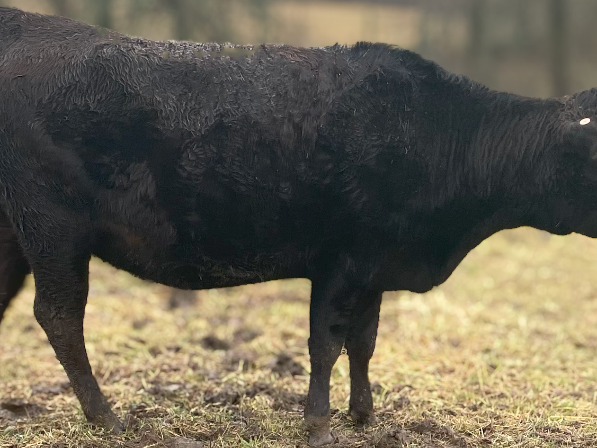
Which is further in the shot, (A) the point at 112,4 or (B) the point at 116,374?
(A) the point at 112,4

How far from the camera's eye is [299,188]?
3510mm

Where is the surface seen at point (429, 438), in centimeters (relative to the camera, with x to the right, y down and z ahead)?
(70, 115, 383)

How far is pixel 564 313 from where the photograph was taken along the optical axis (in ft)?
23.9

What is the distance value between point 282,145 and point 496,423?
211 cm

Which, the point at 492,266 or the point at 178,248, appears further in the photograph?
the point at 492,266

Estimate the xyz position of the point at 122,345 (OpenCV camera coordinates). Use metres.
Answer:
(-1.46, 1.01, 5.91)

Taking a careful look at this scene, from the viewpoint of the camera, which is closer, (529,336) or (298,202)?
(298,202)

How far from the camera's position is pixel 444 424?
4089 millimetres

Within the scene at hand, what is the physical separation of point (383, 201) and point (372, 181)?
0.12 meters

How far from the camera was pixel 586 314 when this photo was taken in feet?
23.7

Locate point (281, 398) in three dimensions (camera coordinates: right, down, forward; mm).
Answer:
(-107, 1121, 4578)

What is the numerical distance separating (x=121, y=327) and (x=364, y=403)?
9.59 ft

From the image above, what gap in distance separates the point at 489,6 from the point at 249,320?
57.2 ft

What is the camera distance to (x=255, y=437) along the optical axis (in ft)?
12.6

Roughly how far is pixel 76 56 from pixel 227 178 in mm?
996

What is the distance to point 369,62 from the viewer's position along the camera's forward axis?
3708 millimetres

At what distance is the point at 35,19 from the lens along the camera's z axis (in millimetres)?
3793

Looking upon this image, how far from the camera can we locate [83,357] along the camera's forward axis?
390cm

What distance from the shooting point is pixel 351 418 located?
4.23 meters

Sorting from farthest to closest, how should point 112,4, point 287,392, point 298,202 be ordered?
1. point 112,4
2. point 287,392
3. point 298,202

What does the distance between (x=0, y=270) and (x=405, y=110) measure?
2.64 m

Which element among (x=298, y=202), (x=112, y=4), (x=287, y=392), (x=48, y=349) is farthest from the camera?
(x=112, y=4)
